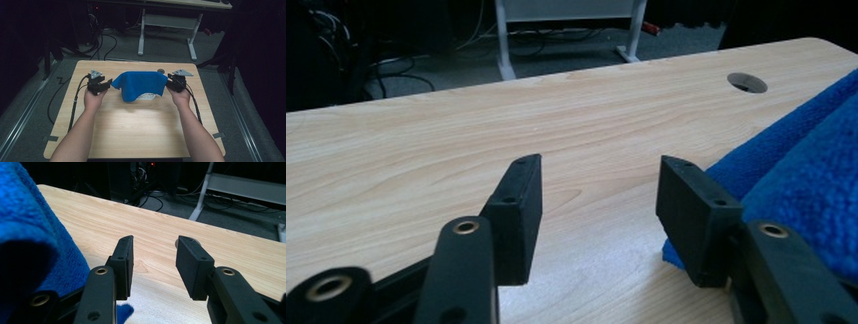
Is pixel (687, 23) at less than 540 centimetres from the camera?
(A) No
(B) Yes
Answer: (B) Yes
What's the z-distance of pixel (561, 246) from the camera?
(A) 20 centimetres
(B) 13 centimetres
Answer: (A) 20 centimetres
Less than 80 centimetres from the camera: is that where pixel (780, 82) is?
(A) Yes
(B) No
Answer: (A) Yes
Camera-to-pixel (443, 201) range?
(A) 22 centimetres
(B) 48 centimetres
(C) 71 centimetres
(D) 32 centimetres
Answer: (A) 22 centimetres
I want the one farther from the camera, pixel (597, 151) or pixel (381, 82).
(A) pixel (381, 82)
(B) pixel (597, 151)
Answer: (A) pixel (381, 82)
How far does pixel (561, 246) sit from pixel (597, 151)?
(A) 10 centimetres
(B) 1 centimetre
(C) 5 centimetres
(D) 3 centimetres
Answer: (A) 10 centimetres
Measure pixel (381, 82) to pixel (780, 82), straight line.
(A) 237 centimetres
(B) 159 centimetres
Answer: (B) 159 centimetres
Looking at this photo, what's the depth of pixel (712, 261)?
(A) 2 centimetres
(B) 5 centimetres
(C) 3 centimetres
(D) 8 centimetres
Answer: (D) 8 centimetres
